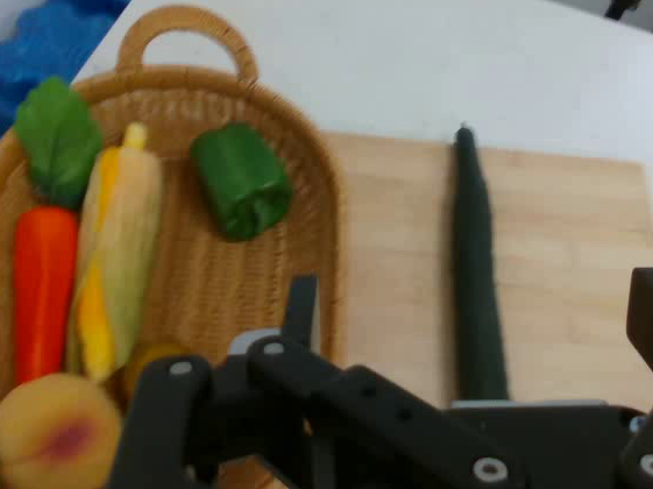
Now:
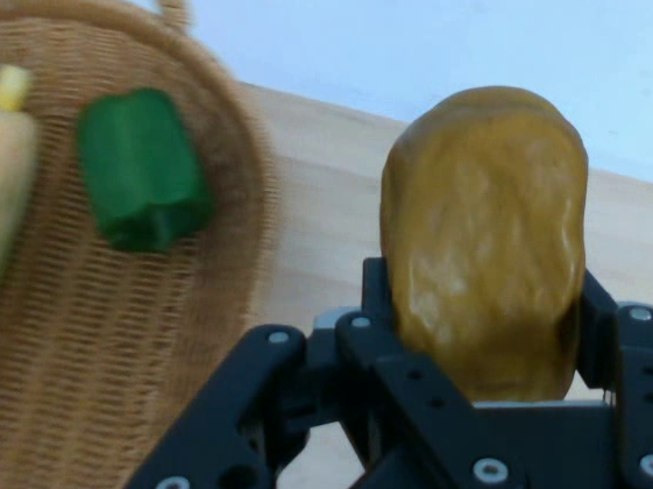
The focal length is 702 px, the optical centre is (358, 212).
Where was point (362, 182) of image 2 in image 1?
[392, 185]
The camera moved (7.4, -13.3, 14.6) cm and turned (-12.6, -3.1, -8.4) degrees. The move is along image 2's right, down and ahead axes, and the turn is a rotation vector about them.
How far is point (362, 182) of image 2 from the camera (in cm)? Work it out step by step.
Same point in image 1: (392, 185)
Lens distortion: small
Corrected for the turn = (392, 185) rotated by (12.6, 3.1, 8.4) degrees = (447, 35)
Disparity in y = 35 - 182 = -147 px
Pixels from centre = 35 - 212 = -177 px
Depth = (focal length × move down - pixels from centre × move ahead) / disparity = (702 × (-13.3) - (-177) × 14.6) / (-147) = (-9336.6 - (-2584.2)) / (-147) = -6752.4 / (-147) = 45.9 cm
